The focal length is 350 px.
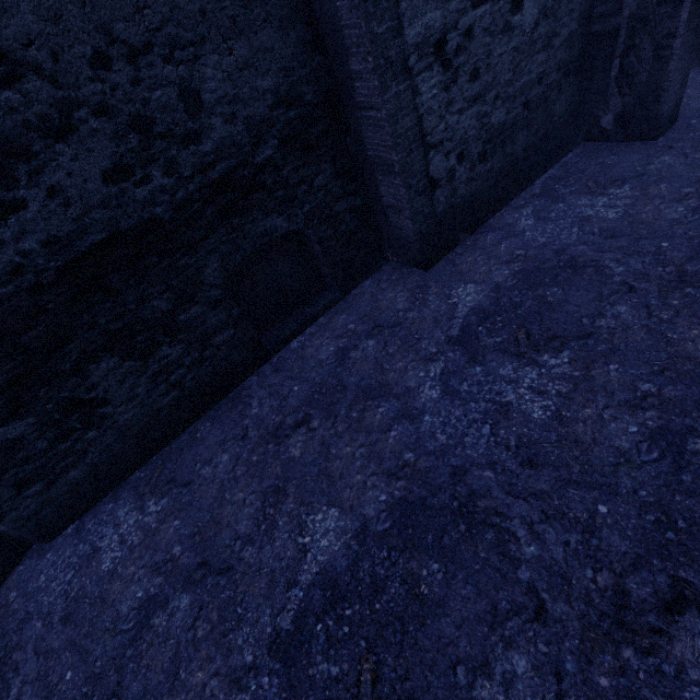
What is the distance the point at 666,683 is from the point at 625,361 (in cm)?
233

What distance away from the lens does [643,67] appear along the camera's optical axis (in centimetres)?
510

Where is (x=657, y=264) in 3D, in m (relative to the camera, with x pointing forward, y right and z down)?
(3.89, 3.43, -0.96)

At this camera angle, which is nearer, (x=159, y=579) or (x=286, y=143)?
(x=159, y=579)

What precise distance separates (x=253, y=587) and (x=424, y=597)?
1501mm

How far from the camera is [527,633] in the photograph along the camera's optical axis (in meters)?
2.26

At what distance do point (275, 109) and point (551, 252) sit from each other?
12.6 ft

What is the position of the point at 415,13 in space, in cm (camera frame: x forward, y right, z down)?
(362, 67, -348)

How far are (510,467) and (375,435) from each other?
1.30 metres

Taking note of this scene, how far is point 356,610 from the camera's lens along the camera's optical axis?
2.68 metres

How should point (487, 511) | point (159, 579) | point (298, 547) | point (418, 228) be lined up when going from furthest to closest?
1. point (418, 228)
2. point (159, 579)
3. point (298, 547)
4. point (487, 511)

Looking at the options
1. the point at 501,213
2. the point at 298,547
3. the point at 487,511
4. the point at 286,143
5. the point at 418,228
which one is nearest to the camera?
the point at 487,511

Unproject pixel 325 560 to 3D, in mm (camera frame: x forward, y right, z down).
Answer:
(3006, -211, 1808)

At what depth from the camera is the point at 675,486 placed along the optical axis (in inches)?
98.8

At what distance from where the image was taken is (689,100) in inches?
237

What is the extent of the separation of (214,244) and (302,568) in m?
3.48

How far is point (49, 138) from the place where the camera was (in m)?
2.92

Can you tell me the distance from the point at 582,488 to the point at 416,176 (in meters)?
3.85

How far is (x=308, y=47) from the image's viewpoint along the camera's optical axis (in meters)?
3.85

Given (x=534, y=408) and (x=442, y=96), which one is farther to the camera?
(x=442, y=96)

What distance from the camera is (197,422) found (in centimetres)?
482

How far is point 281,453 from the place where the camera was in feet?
13.0

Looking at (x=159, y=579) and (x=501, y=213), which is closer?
(x=159, y=579)
